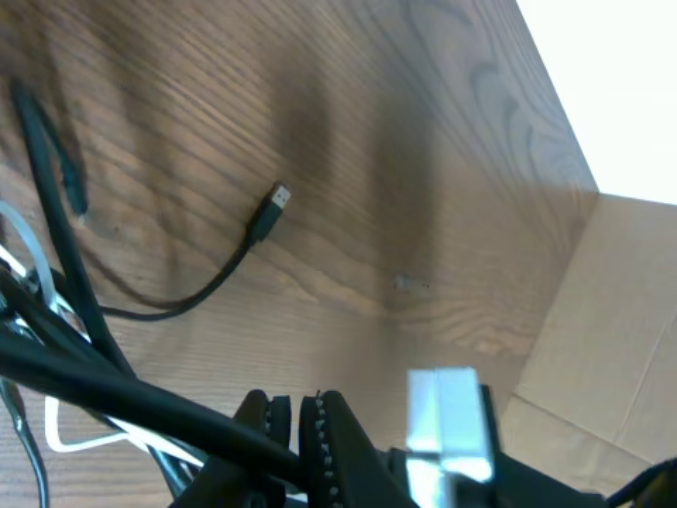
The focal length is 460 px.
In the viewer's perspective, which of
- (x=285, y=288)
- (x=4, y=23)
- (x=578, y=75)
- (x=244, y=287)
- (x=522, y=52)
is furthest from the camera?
(x=578, y=75)

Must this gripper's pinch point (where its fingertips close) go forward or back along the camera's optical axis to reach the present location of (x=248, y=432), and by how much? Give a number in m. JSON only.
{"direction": "back", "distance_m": 0.024}

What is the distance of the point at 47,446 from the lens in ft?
0.815

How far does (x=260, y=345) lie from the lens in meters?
0.352

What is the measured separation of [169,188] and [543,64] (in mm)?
497

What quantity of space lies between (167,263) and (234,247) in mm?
50

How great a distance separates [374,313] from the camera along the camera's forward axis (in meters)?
0.457

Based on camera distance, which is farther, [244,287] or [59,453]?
[244,287]

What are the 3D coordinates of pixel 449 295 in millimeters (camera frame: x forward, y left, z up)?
(567, -132, -50)

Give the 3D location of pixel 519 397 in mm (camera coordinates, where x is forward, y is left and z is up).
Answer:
(880, -333, -266)

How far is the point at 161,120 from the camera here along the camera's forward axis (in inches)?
9.55

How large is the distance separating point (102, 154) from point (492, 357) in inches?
26.48

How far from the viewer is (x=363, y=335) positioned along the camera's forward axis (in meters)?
0.453

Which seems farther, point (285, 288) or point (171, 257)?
point (285, 288)

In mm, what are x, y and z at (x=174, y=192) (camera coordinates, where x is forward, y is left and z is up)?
(261, 97, 36)

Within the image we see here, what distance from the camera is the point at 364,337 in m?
0.456

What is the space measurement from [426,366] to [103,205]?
44.9 cm

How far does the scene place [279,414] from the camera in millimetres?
85

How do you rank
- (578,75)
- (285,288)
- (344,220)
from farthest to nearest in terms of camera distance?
(578,75) > (344,220) > (285,288)

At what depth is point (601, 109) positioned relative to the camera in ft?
2.050

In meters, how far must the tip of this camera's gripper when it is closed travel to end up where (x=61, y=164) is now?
0.189

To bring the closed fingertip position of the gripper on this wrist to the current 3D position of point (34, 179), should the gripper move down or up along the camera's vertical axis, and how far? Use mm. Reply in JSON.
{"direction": "up", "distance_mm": 69}

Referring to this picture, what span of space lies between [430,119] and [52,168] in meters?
0.323

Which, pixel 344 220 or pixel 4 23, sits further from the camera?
pixel 344 220

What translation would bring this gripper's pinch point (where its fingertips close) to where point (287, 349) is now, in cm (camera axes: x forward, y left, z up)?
(28.2, 3.3, -4.5)

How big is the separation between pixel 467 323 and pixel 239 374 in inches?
14.93

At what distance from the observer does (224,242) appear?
0.299 metres
